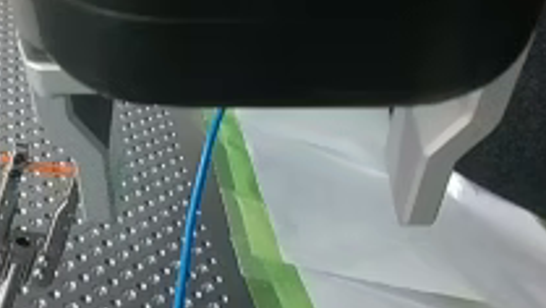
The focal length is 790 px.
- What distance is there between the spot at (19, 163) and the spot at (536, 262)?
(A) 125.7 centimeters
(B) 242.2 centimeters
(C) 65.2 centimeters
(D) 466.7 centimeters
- C
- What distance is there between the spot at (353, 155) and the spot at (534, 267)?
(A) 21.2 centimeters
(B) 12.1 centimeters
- A
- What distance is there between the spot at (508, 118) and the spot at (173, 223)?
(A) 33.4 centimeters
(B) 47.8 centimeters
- B
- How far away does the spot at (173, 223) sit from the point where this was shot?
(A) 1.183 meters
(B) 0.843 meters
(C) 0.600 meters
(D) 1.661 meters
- C
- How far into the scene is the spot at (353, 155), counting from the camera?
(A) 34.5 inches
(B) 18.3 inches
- A
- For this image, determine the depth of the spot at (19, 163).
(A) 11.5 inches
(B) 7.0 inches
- A
